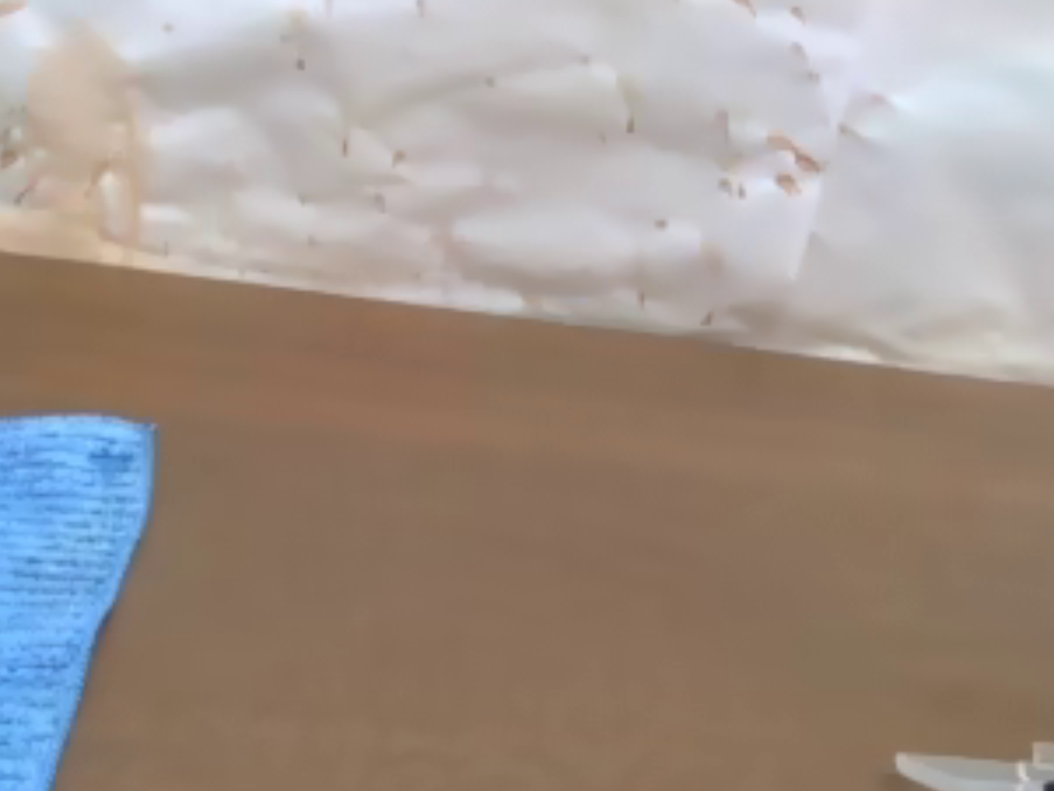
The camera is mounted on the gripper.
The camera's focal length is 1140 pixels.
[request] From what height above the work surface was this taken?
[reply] 248mm
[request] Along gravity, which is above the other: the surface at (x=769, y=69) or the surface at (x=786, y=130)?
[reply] the surface at (x=769, y=69)
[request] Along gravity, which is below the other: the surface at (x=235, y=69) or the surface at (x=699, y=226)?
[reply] the surface at (x=699, y=226)
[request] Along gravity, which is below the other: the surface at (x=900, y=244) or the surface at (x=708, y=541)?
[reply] the surface at (x=708, y=541)
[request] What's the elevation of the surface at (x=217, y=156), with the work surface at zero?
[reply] 63mm
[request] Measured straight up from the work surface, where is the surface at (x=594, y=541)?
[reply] 0mm
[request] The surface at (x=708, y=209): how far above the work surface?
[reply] 73mm
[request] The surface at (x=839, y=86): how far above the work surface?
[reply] 147mm
